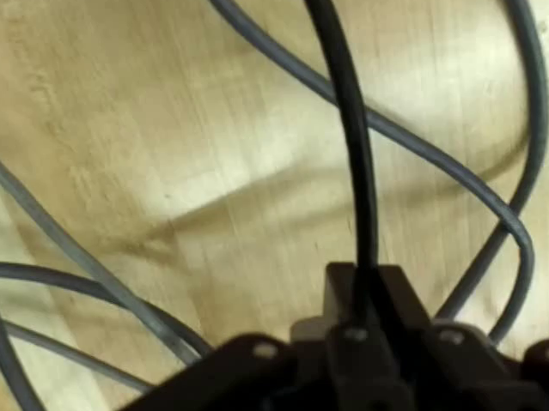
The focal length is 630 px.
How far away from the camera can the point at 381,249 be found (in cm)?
26.9

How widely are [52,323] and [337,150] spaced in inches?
5.28

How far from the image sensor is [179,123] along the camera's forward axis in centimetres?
23.1

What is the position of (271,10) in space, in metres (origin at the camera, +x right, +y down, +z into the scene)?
(-0.001, -0.067, 0.222)

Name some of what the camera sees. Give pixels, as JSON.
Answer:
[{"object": "thin black cable", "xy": [338, 61]}]

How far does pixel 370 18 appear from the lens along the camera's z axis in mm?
229

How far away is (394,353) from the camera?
5.32 inches

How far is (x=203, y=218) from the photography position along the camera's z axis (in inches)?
9.76

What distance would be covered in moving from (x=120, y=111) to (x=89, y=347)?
103 millimetres

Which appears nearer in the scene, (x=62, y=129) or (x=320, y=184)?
(x=62, y=129)

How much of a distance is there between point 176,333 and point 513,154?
157mm

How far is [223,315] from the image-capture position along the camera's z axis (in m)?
0.267

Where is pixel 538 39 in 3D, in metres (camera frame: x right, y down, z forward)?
(0.098, -0.061, 0.242)

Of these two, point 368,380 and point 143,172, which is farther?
point 143,172

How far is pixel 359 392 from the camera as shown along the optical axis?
0.098m

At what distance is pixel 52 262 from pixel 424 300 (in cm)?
16.1

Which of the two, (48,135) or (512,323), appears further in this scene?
(512,323)

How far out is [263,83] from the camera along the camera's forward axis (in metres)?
0.231
